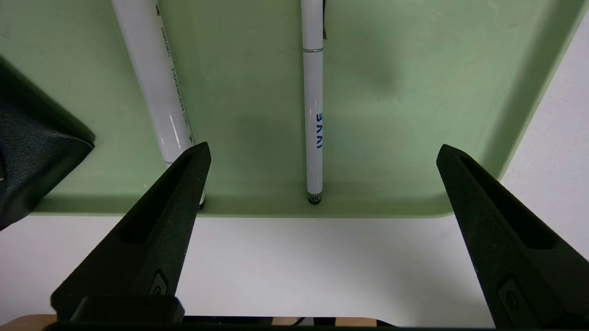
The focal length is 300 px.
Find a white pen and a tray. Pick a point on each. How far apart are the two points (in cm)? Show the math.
White pen: pixel (175, 138), depth ≈ 15.0 cm
Tray: pixel (440, 65), depth ≈ 14.4 cm
Difference across the image ≈ 13.6 cm
Depth difference = 15.0 - 14.4 = 0.6 cm
Distance = √(difference across the image² + depth difference²) = √(13.6² + 0.6²) = 13.6 cm
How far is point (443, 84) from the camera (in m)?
0.150
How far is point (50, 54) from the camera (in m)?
0.141
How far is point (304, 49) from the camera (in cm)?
13.7
